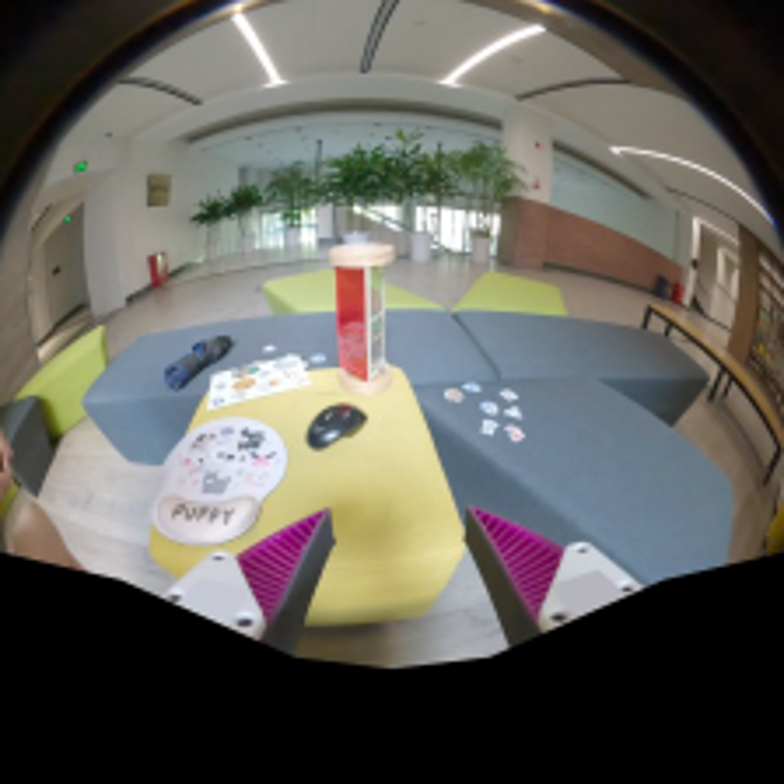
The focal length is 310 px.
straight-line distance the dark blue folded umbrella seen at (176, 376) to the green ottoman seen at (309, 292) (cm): 76.5
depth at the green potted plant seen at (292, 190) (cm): 466.1
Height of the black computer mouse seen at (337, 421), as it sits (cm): 3.2
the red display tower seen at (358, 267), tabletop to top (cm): 25.3
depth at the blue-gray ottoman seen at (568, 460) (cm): 47.4
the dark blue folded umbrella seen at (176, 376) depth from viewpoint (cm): 62.1
